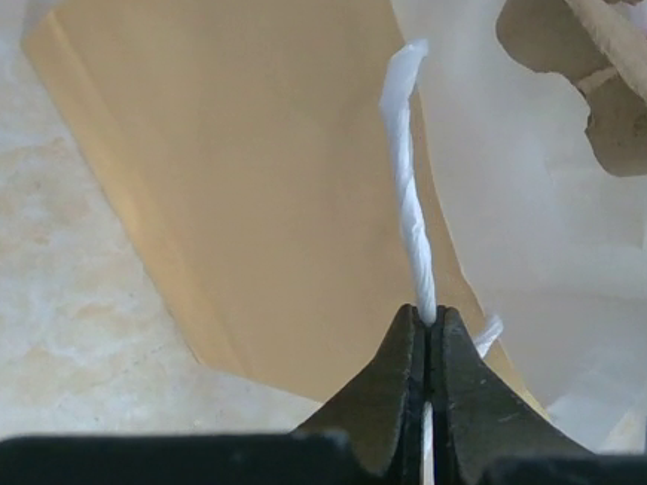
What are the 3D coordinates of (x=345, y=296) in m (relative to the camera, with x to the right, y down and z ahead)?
(0.009, 0.021, 0.250)

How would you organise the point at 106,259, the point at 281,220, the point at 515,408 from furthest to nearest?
the point at 106,259 > the point at 281,220 > the point at 515,408

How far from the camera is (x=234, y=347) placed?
1.184 ft

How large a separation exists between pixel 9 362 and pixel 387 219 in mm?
248

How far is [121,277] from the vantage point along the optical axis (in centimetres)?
39.4

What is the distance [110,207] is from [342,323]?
18.9 cm

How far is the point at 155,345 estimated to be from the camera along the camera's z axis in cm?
40.6

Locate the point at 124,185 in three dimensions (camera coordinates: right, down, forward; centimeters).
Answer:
(-10.2, -3.0, 35.8)

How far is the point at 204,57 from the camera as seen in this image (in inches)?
9.54

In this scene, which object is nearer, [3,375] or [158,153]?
[158,153]

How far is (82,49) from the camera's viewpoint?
1.026ft

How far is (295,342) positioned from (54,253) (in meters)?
0.15

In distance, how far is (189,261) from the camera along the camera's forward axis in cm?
34.7

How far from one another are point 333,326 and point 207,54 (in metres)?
0.12

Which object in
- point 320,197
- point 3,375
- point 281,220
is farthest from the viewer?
point 3,375

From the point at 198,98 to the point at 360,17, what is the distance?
10.3cm

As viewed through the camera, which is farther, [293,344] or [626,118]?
[293,344]

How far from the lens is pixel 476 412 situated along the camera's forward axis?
8.3cm

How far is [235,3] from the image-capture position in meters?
0.21

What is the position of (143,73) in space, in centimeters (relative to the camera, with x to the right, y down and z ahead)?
(-7.3, -7.0, 28.2)

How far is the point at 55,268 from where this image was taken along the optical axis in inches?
14.78

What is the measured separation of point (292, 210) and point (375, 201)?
0.05 metres

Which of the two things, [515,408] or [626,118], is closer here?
[515,408]
